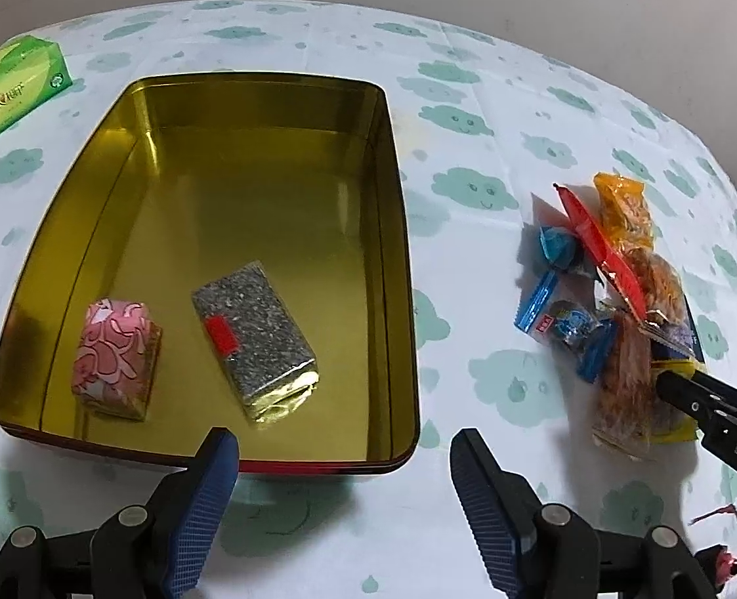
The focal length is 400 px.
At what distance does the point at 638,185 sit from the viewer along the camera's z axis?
298mm

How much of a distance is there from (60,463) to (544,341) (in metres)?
0.273

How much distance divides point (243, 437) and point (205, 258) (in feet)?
0.336

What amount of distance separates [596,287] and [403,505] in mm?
206

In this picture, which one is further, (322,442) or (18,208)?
(18,208)

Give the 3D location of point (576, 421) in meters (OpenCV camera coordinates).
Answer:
(0.122, 0.068, 0.205)

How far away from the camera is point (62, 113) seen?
0.862ft

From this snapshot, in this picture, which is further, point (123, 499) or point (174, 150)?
point (174, 150)

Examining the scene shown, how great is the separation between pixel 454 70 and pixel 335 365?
364mm

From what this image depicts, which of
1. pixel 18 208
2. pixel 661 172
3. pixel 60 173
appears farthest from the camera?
pixel 661 172

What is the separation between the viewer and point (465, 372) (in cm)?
20.7

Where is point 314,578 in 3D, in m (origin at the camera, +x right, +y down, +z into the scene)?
(-0.022, 0.119, 0.142)

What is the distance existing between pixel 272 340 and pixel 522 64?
1.680ft

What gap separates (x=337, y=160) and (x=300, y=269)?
97 mm

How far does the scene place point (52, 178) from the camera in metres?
0.223

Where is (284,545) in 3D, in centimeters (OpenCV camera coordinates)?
(-3.5, 10.5, 14.7)

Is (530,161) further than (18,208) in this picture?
Yes

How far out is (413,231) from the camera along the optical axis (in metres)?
0.249

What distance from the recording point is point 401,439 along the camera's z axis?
0.151 m

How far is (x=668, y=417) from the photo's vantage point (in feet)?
0.645

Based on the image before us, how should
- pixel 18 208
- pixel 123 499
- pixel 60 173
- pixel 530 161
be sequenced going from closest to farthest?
pixel 123 499 → pixel 18 208 → pixel 60 173 → pixel 530 161

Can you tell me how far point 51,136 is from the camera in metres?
0.246

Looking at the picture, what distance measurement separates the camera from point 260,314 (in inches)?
6.70
